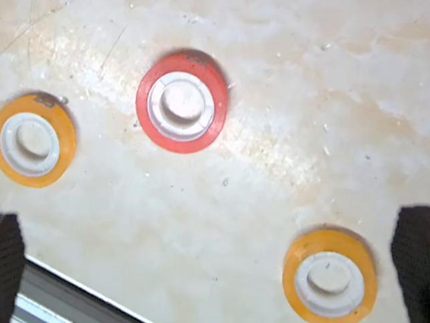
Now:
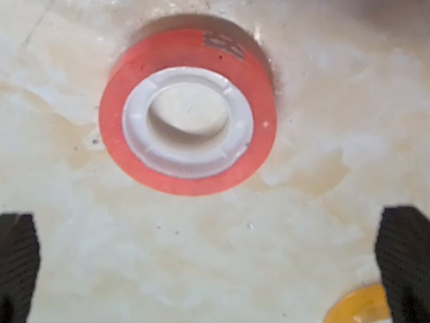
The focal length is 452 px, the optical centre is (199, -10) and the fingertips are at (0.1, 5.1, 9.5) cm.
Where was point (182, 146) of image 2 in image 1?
[180, 124]
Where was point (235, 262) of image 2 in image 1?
[219, 214]
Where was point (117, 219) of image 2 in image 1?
[147, 179]
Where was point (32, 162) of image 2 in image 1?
[102, 139]
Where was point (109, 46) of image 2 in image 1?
[141, 67]
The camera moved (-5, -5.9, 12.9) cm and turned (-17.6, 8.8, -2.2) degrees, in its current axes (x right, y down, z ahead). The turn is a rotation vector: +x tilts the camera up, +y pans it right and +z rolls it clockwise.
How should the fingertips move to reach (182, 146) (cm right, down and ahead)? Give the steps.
In image 1: (180, 124)
Lens distortion: small
Without the rotation = (180, 124) rotated by (17.6, -8.8, 2.2) degrees = (109, -20)
Parallax in y = -20 - 146 = -166 px
Pixels from centre = -20 - (-10) = -10 px
Depth = (focal length × move down - pixels from centre × move ahead) / parallax = (452 × (-5.9) - (-10) × 12.9) / (-166) = (-2666.8 - (-129)) / (-166) = -2537.8 / (-166) = 15.3 cm
Right of the camera ≈ -0.6 cm
Down from the camera ≈ 4.9 cm
Offset = (right, down, depth) - fingertips = (-0.6, 4.9, 15.3) - (0.1, 5.1, 9.5) = (-0.7, -0.2, 5.8) cm
If I closed now, would that point be between the fingertips? no
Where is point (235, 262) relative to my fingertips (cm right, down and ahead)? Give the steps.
In image 1: (219, 214)
Lens distortion: small
Without the rotation = (219, 214) rotated by (17.6, -8.8, 2.2) degrees = (145, 60)
Parallax in y = 60 - 262 = -202 px
Pixels from centre = 60 - (-10) = 70 px
Depth = (focal length × move down - pixels from centre × move ahead) / parallax = (452 × (-5.9) - 70 × 12.9) / (-202) = (-2666.8 - 903) / (-202) = -3569.8 / (-202) = 17.7 cm
Right of the camera ≈ 1.4 cm
Down from the camera ≈ 9.9 cm
Offset = (right, down, depth) - fingertips = (1.4, 9.9, 17.7) - (0.1, 5.1, 9.5) = (1.3, 4.8, 8.2) cm
If I closed now, would that point be between the fingertips? no
